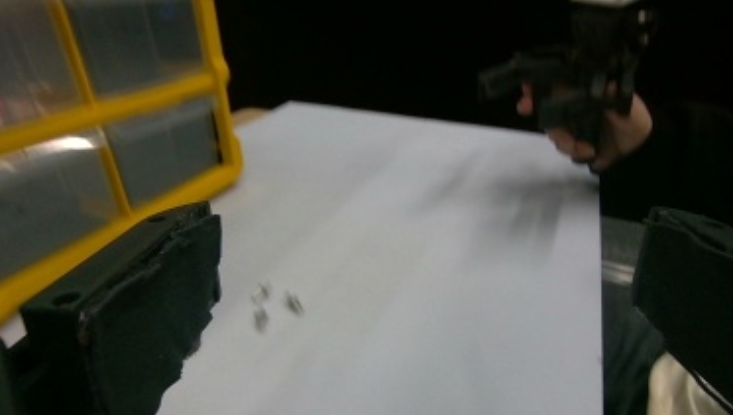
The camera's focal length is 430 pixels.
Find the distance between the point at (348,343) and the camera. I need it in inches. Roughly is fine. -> Its depth is about 11 inches.
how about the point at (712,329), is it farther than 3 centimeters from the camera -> Yes
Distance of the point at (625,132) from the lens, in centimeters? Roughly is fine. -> Roughly 39 centimeters.
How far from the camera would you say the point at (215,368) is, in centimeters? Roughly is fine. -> Depth: 26 centimeters.
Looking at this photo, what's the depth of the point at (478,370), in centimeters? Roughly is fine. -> Somewhere near 25 centimeters.
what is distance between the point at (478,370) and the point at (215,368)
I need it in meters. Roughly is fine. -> I'd say 0.16 meters.
